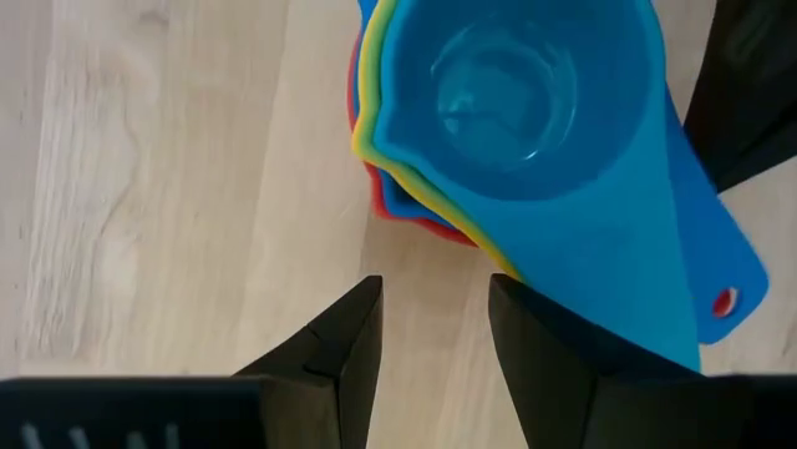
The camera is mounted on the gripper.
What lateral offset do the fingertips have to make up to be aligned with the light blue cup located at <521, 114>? 2.4 cm right
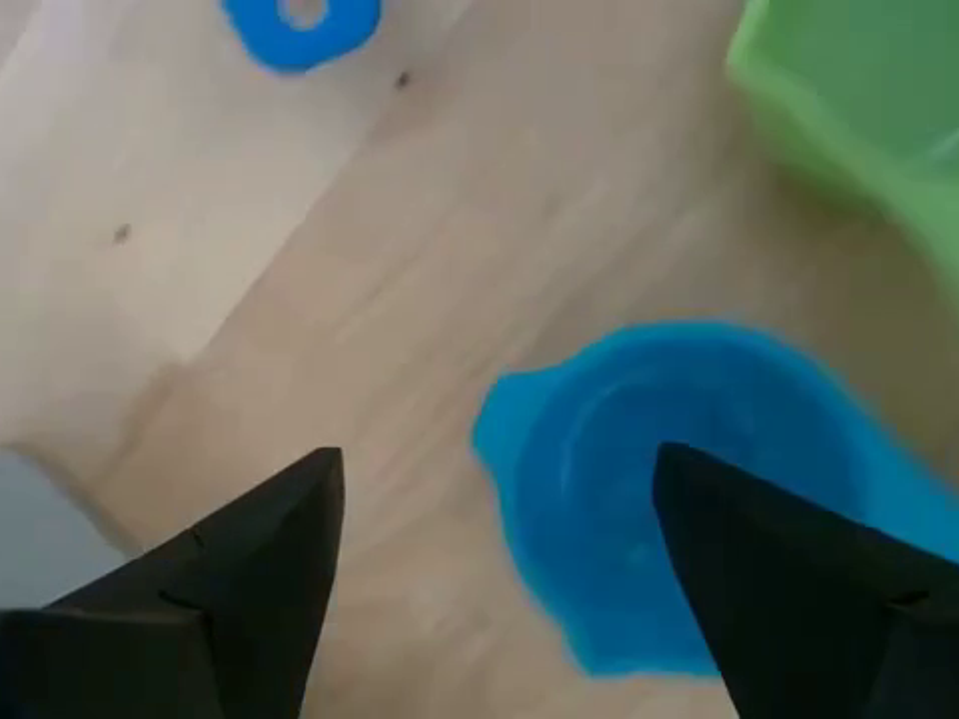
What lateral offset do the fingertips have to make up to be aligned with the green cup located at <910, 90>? 8.5 cm right
